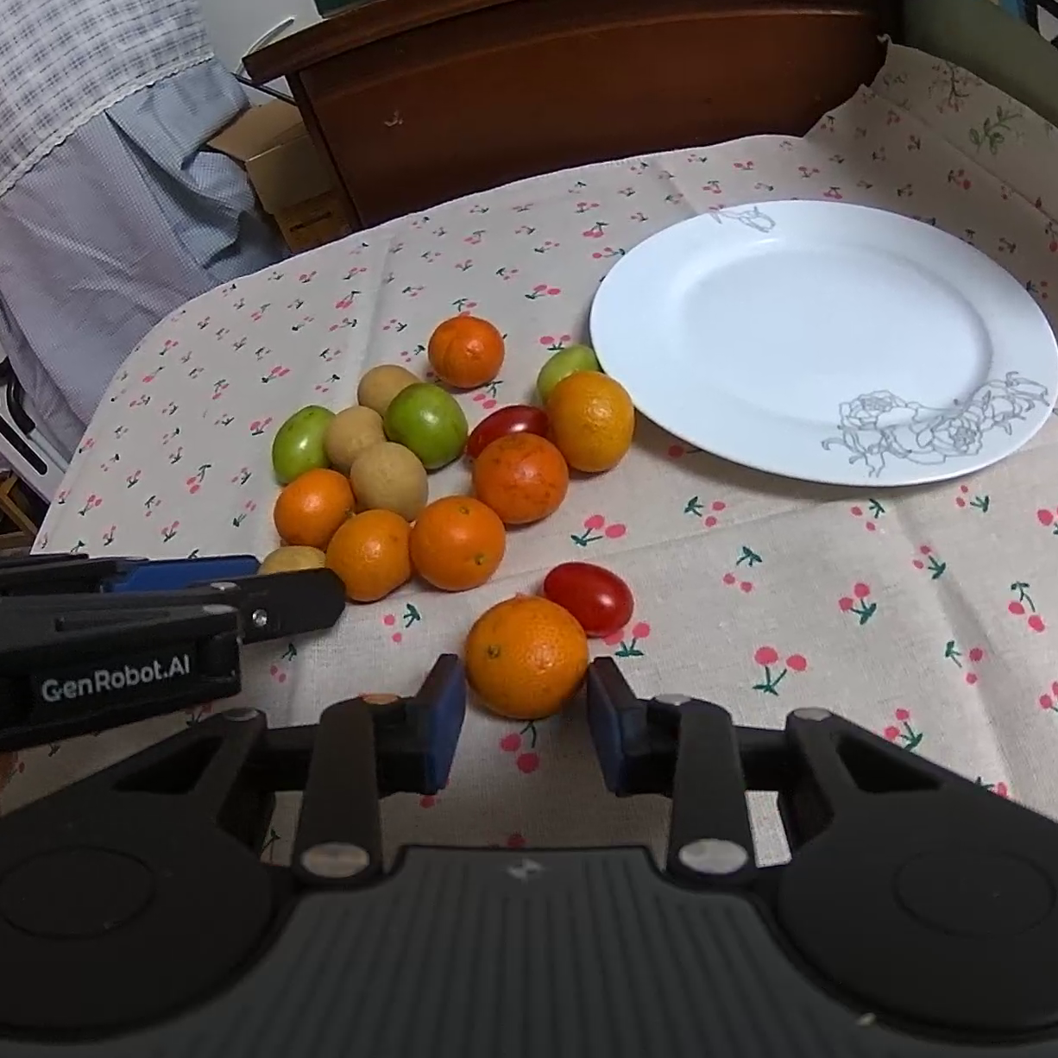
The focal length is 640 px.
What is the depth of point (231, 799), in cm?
6.7
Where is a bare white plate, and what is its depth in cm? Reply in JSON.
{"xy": [816, 336], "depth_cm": 24.2}
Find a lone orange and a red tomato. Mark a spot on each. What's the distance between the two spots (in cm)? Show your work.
Lone orange: pixel (525, 656), depth ≈ 15.9 cm
Red tomato: pixel (588, 598), depth ≈ 17.7 cm
Difference across the image ≈ 2.2 cm
Depth difference = 17.7 − 15.9 = 1.8 cm
Straight-line distance = √(difference across the image² + depth difference²) = √(2.2² + 1.8²) = 2.8 cm
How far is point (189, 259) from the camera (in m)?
0.57
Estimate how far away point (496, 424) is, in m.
0.23
